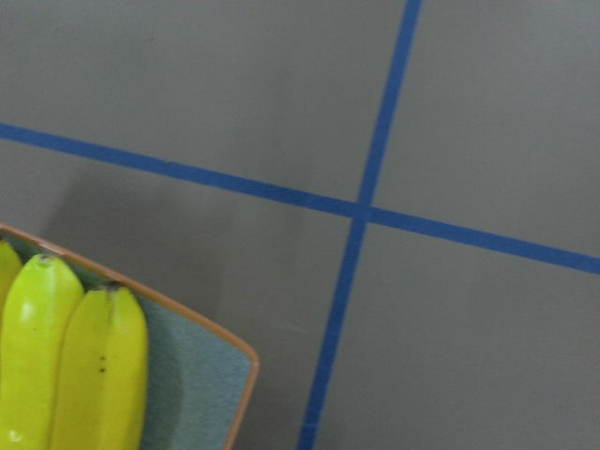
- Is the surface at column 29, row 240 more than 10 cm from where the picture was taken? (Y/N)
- Y
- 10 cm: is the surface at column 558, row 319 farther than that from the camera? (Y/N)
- Y
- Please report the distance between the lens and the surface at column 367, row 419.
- Close to 27.6 cm.
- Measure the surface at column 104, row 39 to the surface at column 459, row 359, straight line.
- Around 31.7 cm.
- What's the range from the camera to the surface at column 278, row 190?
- It's about 28.5 cm away.
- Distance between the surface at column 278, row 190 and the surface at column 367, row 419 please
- The distance is about 15.7 cm.
